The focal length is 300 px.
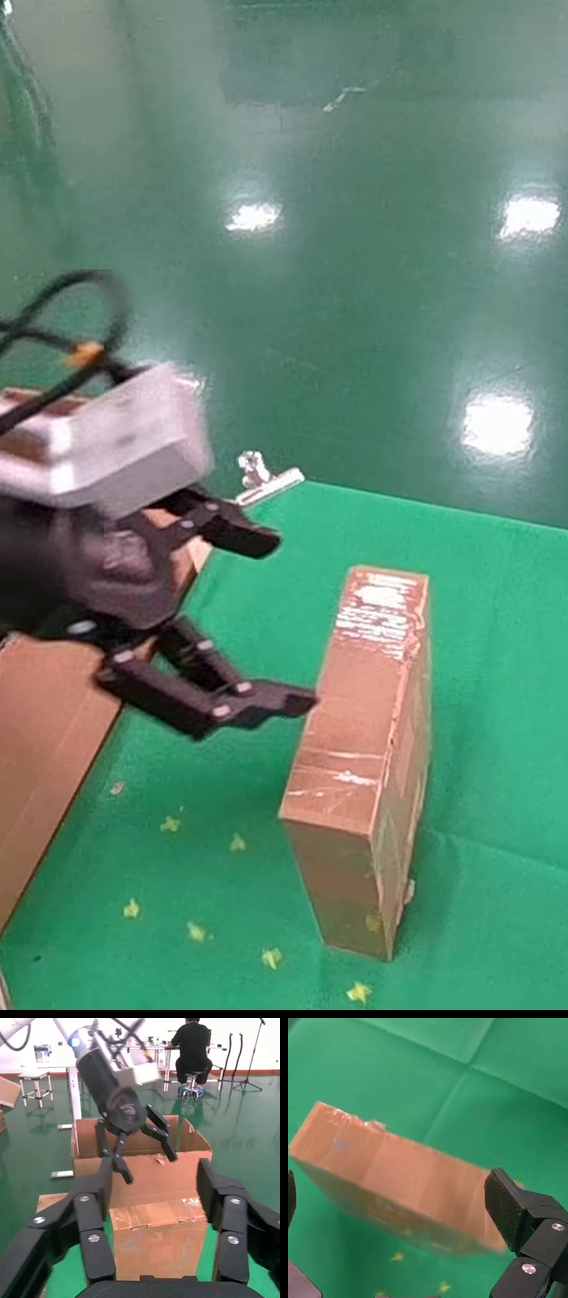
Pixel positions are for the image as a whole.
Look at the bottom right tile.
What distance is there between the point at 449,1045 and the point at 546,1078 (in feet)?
0.582

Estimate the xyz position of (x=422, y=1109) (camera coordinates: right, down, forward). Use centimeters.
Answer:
(-1.2, -8.0, 50.6)

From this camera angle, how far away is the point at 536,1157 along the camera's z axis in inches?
20.40

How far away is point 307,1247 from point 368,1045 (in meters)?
0.359

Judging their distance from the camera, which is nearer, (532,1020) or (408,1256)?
(408,1256)

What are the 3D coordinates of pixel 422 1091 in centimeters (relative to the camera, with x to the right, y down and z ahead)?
(-1.2, -11.3, 51.7)

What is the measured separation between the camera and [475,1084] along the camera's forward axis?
53.9cm

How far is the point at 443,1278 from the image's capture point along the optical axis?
44.3 centimetres

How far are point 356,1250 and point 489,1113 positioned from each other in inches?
12.25

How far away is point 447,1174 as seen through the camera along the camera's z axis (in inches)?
9.29

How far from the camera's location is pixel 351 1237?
428 mm

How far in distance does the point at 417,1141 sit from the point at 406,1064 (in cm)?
14.4

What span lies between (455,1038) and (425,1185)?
16.16 inches

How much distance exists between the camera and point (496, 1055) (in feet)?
1.852

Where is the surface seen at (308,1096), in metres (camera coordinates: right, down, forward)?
(-0.198, -0.103, 0.471)

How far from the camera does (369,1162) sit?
228mm

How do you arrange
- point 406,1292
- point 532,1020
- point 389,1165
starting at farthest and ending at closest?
point 532,1020 → point 406,1292 → point 389,1165

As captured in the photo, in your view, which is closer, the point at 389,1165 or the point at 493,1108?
the point at 389,1165

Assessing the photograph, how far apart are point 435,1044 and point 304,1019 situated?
24.2 centimetres

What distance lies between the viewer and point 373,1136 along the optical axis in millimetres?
231

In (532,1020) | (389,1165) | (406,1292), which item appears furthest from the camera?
(532,1020)

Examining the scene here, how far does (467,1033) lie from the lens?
569mm

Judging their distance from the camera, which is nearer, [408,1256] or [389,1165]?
[389,1165]
